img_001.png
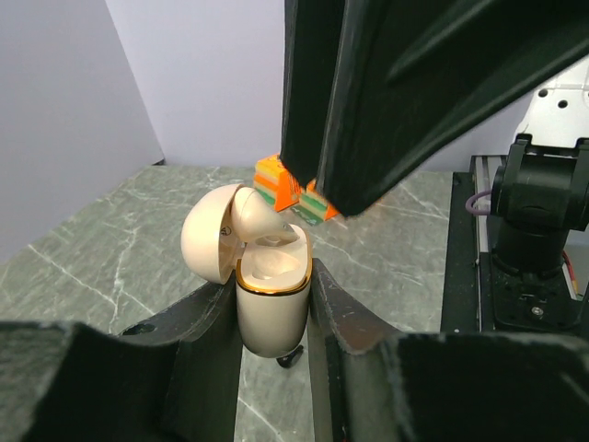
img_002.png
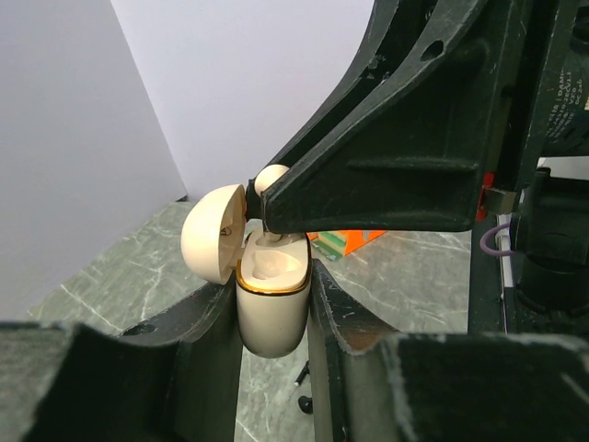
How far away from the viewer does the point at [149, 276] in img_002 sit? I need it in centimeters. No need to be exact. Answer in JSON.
{"answer_cm": 64}

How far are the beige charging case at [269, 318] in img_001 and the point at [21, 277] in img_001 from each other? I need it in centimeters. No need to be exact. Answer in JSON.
{"answer_cm": 64}

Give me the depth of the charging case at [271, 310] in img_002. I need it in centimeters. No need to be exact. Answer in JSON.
{"answer_cm": 10}

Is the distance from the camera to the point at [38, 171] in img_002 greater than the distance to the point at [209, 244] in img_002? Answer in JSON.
{"answer": true}

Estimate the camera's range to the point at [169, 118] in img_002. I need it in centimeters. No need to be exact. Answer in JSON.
{"answer_cm": 84}

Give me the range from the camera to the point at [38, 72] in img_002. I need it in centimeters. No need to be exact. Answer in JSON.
{"answer_cm": 63}

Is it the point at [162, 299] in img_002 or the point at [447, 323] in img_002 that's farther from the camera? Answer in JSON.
{"answer": "point at [162, 299] in img_002"}

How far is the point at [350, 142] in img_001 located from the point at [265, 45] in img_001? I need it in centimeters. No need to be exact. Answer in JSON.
{"answer_cm": 66}

